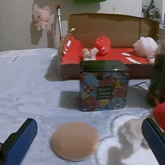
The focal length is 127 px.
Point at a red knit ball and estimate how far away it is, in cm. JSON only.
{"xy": [102, 44], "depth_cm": 38.3}
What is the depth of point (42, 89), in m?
0.230
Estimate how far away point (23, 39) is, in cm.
123.5
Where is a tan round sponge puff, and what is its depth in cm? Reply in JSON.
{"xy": [74, 143], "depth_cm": 12.3}
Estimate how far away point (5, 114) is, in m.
0.166
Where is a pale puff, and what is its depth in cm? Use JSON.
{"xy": [146, 45], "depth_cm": 38.6}
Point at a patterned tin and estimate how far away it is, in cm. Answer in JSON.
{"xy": [103, 87], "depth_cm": 16.8}
